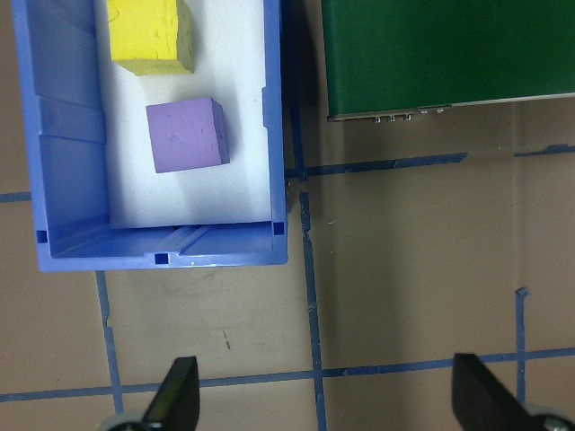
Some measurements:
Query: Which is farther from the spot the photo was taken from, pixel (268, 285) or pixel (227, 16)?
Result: Pixel (268, 285)
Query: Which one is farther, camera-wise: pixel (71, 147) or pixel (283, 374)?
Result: Pixel (283, 374)
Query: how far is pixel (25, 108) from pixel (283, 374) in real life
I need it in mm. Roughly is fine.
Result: 380 millimetres
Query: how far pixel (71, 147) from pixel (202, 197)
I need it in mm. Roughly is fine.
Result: 128 millimetres
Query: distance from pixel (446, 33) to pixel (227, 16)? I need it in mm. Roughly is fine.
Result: 209 millimetres
